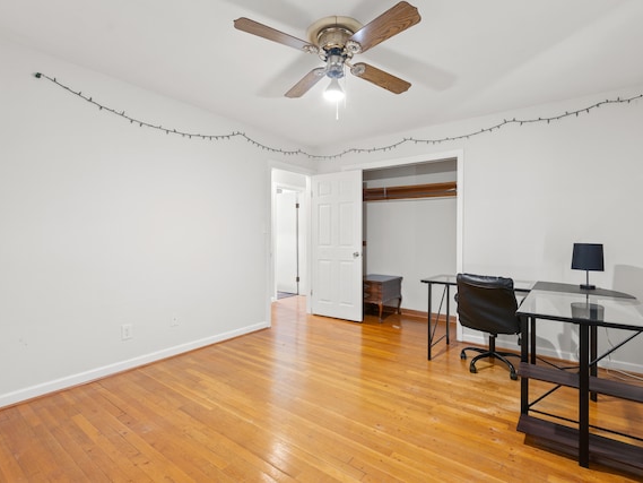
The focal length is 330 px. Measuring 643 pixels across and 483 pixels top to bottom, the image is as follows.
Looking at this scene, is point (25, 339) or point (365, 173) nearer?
point (25, 339)

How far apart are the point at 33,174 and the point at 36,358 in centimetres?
138

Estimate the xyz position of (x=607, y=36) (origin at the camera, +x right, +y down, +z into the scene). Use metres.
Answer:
(1.92, -1.37, 2.14)

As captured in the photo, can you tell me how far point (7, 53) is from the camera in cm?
247

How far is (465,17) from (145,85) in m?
2.73

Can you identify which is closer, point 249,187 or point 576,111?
point 576,111

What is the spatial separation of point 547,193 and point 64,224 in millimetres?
4368

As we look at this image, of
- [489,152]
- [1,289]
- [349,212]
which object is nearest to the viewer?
[1,289]

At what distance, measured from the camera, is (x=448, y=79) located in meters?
2.83

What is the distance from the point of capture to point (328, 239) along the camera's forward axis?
4930 mm

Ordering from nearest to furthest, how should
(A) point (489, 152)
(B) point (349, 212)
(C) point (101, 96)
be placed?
(C) point (101, 96), (A) point (489, 152), (B) point (349, 212)

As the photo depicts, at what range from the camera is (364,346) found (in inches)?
143

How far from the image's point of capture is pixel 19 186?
253 centimetres

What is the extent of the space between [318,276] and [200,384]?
2527mm

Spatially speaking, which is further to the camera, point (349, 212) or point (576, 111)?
point (349, 212)

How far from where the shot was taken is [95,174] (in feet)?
9.51

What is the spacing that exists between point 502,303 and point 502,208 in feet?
4.20

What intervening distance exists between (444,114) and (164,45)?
2791 mm

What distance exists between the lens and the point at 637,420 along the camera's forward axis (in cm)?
211

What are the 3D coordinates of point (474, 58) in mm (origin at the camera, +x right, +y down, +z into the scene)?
(1163, -1389, 2466)

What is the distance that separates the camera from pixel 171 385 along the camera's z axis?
2784 mm

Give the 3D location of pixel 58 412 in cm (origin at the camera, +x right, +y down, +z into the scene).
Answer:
(-182, 119, 239)

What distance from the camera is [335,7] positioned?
1942 mm
